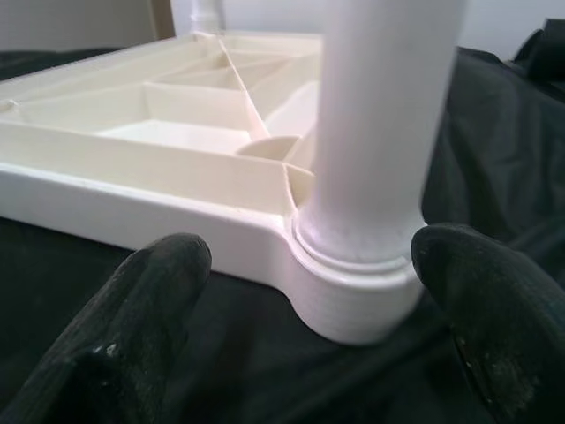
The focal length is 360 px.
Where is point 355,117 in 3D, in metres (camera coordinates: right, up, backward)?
(0.018, 0.023, -0.090)

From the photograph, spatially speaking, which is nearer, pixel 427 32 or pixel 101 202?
pixel 427 32

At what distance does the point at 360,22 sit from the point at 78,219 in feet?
0.48

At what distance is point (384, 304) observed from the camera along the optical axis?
111mm

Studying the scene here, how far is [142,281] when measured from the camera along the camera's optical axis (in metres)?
0.07

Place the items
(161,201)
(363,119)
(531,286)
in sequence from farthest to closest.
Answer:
(161,201)
(363,119)
(531,286)

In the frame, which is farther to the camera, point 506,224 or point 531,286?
point 506,224

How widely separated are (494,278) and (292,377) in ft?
0.24

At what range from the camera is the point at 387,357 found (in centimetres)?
11.8

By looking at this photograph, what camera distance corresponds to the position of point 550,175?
0.722 feet

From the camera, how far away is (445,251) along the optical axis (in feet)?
0.27

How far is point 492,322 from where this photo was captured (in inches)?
2.67

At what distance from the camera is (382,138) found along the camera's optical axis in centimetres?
9.1

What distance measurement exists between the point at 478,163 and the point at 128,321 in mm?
239

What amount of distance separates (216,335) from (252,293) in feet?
0.07

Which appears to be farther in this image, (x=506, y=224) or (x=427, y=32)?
(x=506, y=224)

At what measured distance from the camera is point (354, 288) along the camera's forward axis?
10.8 cm

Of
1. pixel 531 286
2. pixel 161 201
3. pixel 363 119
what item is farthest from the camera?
pixel 161 201

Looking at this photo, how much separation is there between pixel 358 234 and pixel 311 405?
0.05 metres

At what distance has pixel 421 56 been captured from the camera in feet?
0.27

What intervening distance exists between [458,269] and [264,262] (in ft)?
0.25

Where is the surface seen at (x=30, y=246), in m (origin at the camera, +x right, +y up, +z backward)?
(-0.120, -0.018, -0.168)

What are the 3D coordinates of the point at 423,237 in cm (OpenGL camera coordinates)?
(3.6, -0.8, -9.2)
